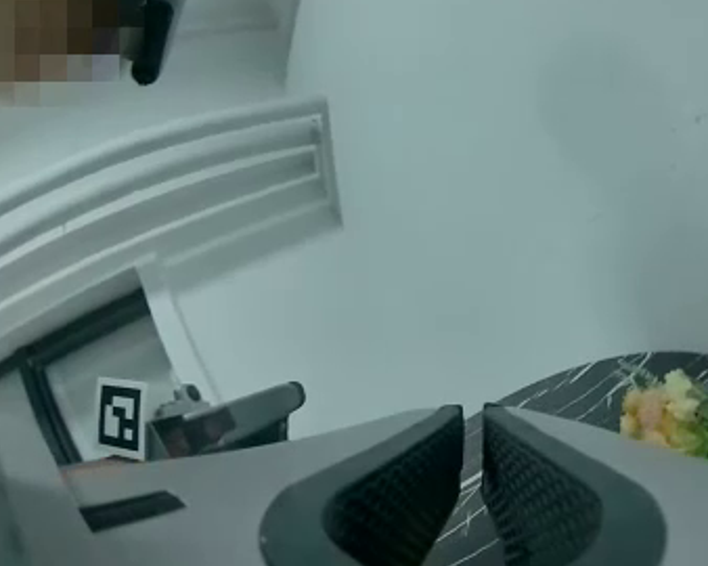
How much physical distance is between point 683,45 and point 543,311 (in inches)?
26.83

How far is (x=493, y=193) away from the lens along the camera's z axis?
0.727m

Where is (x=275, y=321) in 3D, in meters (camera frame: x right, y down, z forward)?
(-0.373, 0.183, 1.588)

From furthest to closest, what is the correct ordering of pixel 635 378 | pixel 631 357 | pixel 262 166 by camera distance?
pixel 262 166, pixel 631 357, pixel 635 378

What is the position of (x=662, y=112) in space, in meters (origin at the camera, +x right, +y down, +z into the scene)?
(0.470, -0.272, 0.295)

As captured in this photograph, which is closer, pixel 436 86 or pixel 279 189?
pixel 436 86

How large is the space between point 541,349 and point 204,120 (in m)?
1.463

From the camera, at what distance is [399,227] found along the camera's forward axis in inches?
48.13

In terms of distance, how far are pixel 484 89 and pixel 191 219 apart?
1498 millimetres

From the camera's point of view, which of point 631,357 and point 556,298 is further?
point 556,298

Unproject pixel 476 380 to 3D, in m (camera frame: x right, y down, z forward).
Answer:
(0.476, 0.412, 1.218)

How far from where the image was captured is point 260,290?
1610 millimetres

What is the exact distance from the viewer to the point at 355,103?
115.3 centimetres

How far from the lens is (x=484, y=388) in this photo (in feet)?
3.895

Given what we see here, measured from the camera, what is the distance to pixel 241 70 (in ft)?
5.767

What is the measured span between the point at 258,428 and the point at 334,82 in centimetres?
135.8

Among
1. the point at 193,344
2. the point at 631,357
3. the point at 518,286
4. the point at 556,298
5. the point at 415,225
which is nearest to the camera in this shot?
the point at 631,357

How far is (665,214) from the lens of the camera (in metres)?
0.361

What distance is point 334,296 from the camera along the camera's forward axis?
1.677 m

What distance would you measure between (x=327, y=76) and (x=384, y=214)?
669 millimetres

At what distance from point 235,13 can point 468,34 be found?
204.4 cm

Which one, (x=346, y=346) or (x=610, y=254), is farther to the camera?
(x=346, y=346)

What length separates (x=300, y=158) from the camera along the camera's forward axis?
1.729 meters
